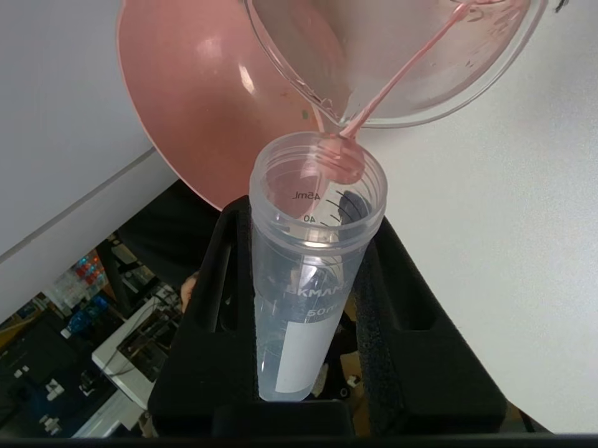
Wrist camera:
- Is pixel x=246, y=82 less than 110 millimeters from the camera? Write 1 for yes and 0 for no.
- 0
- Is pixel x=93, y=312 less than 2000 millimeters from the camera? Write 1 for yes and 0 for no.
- 1
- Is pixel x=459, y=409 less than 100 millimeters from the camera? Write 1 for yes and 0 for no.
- 1
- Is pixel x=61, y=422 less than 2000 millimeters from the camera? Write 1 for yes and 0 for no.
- 0
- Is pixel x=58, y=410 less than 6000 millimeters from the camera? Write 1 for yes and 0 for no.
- 1
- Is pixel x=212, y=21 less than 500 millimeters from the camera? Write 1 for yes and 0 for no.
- 1
